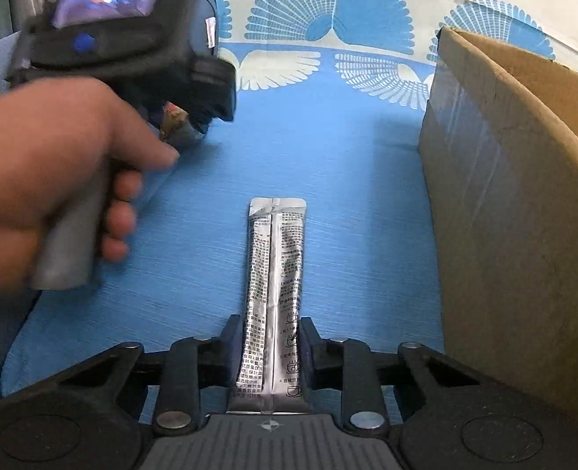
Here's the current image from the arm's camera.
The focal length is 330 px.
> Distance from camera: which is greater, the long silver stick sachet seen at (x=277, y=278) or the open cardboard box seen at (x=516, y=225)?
The long silver stick sachet is the more distant one.
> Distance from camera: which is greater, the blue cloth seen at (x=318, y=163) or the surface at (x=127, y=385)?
The blue cloth seen at (x=318, y=163) is the more distant one.
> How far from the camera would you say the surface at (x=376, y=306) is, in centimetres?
The camera is 17.5 centimetres from the surface at (x=376, y=306).
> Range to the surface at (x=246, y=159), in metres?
It's about 0.292 metres away.
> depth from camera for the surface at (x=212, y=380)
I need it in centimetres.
The camera is 8.8 centimetres from the surface at (x=212, y=380).
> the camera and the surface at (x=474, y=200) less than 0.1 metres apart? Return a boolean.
false
